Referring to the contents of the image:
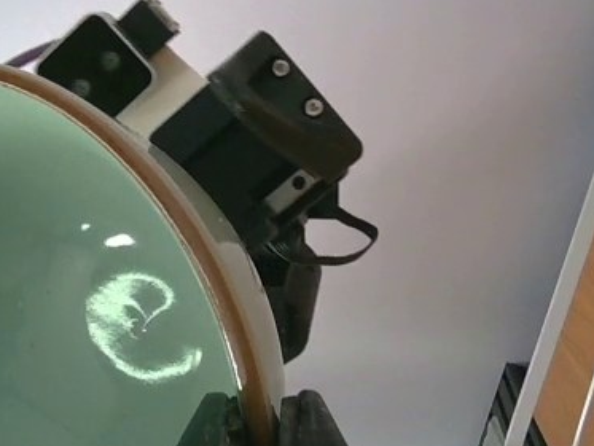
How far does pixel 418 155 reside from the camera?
2.400 ft

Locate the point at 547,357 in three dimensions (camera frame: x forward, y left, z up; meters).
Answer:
(0.383, -0.147, -0.079)

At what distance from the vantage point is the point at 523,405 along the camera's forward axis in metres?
0.391

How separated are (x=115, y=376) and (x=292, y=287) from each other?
0.221 metres

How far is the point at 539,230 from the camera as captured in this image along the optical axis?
0.738 metres

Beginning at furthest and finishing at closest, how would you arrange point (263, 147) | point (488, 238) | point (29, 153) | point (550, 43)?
point (488, 238) > point (550, 43) > point (263, 147) > point (29, 153)

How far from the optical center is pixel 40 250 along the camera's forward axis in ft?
0.465

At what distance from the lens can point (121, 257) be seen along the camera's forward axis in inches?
5.18

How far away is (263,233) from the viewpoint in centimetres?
27.4

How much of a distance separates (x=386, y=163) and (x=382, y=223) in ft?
0.243

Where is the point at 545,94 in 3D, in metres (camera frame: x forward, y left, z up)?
(0.694, -0.270, 0.140)

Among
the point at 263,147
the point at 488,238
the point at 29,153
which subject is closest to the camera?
the point at 29,153

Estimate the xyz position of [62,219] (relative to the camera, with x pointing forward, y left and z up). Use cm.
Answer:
(13.4, 5.2, 0.1)

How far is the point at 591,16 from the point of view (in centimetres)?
66.6

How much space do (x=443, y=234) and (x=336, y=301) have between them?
6.12 inches

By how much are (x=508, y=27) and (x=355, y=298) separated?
0.360 m

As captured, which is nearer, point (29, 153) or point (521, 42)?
point (29, 153)

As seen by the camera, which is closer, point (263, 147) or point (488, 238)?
point (263, 147)

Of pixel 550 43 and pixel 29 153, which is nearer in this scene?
pixel 29 153

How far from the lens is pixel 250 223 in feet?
0.903

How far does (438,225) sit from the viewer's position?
752 mm

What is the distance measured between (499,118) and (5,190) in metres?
0.653

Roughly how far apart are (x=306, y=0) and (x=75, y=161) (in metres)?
0.627
